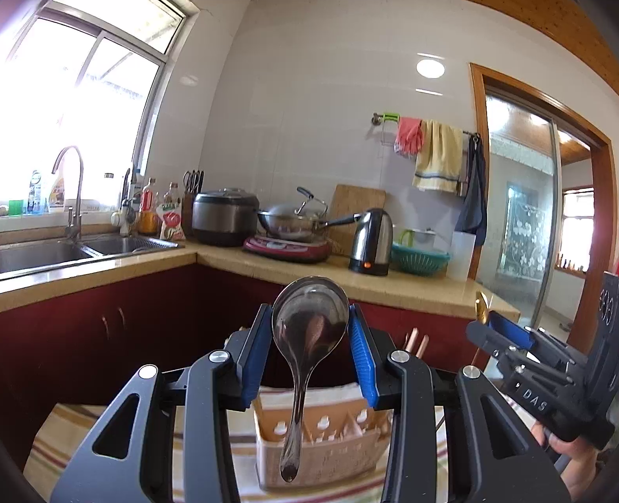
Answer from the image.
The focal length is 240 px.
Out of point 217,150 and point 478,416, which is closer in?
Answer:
point 478,416
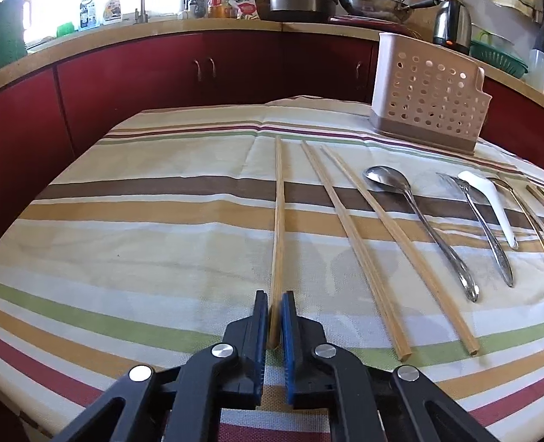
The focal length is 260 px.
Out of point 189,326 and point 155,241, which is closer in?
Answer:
point 189,326
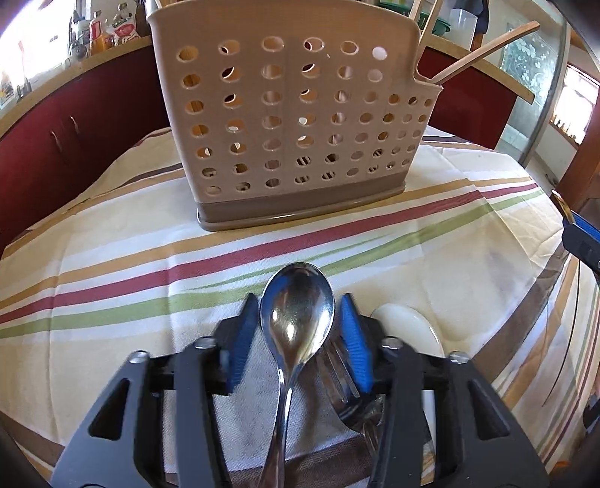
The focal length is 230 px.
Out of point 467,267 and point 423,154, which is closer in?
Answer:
point 467,267
